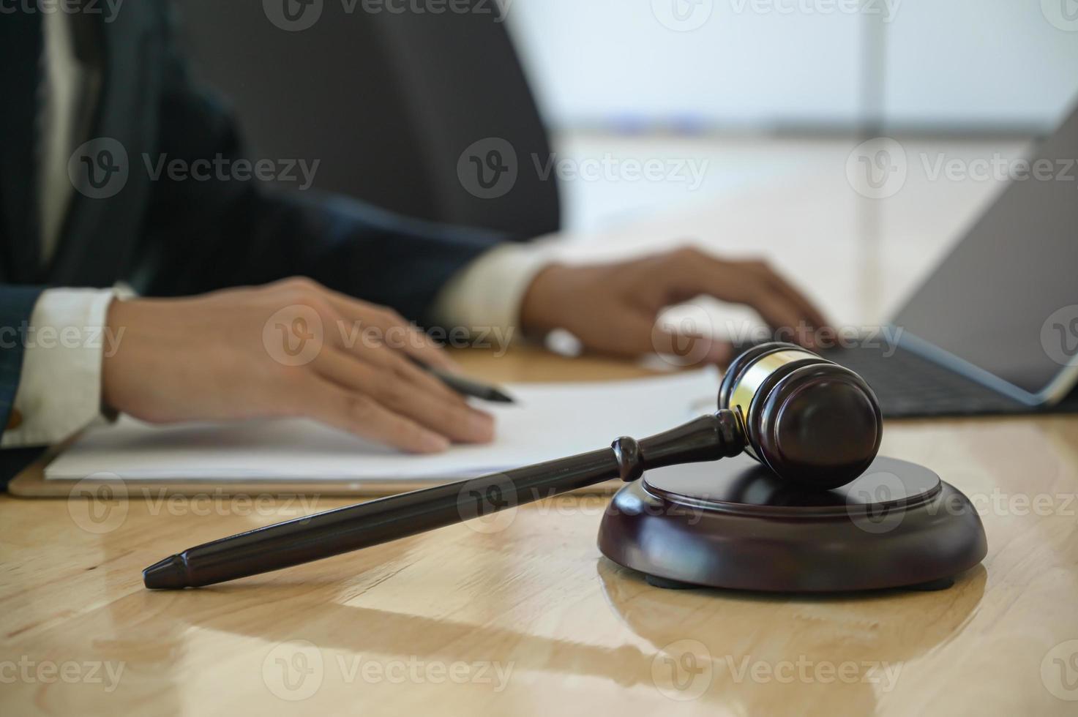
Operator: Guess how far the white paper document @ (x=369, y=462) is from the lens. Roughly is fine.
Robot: Close to 60 centimetres.
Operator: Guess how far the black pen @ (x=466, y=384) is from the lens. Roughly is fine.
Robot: Close to 65 centimetres.
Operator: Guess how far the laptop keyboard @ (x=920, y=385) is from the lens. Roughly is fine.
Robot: Close to 70 centimetres.
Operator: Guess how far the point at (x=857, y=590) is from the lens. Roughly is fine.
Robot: Close to 46 centimetres.
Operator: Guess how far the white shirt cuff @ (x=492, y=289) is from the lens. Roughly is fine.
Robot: Close to 89 centimetres.
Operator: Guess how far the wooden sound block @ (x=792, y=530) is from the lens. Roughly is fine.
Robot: Close to 46 centimetres.
